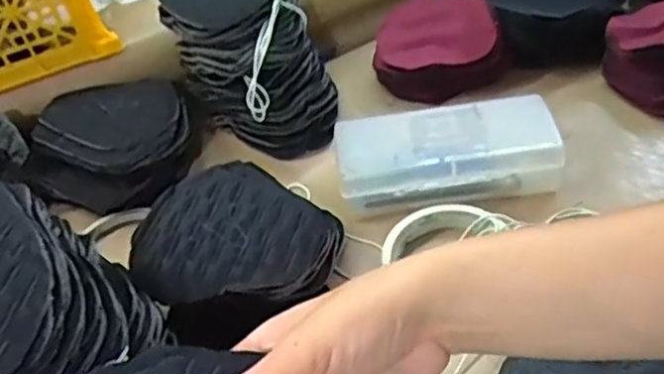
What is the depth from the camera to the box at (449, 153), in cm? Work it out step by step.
Edge pixels: (339, 171), (563, 142)
Physical size parallel to the image plane ≈ 17.0 cm
Size in the image = √((563 − 339)² + (171 − 142)²) = 226 px
Focal length ≈ 670 px
Depth = focal length × physical size ÷ size in the image = 670 × 17.0 ÷ 226 = 50.4 cm
